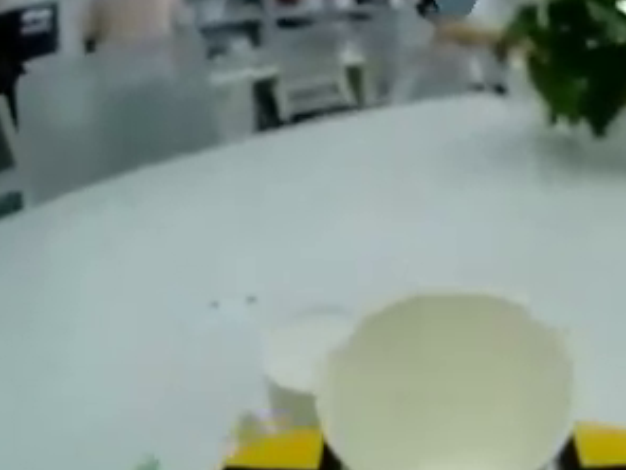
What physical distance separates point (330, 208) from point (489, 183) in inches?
8.03

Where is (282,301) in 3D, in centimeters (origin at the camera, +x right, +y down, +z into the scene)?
(-2.6, 5.4, 36.9)

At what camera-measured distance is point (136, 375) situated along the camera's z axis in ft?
1.009

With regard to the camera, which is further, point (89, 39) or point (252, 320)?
point (89, 39)

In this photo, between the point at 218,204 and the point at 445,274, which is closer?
the point at 445,274

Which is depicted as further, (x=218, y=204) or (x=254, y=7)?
(x=254, y=7)

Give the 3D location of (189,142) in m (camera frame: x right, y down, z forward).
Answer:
(-0.263, -0.184, 0.898)

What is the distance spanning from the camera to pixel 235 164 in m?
0.776

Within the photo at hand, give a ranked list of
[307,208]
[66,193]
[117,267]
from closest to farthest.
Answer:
[117,267] → [307,208] → [66,193]

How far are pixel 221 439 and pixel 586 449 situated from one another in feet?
0.713

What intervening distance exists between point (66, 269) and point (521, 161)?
636mm

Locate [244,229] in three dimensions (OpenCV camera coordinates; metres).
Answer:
(-0.079, -0.006, 0.513)

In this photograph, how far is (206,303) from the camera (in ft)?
1.253

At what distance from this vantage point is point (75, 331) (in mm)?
372

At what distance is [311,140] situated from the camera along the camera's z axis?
0.850m

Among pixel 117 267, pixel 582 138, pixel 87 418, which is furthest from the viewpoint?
pixel 582 138

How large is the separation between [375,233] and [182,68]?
0.636m

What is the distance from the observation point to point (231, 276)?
0.420 metres

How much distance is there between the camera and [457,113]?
3.104 feet

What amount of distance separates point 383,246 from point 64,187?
700mm

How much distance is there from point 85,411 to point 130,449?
0.060 meters

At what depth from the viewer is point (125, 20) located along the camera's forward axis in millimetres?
1836

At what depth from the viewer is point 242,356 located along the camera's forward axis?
1.026 ft
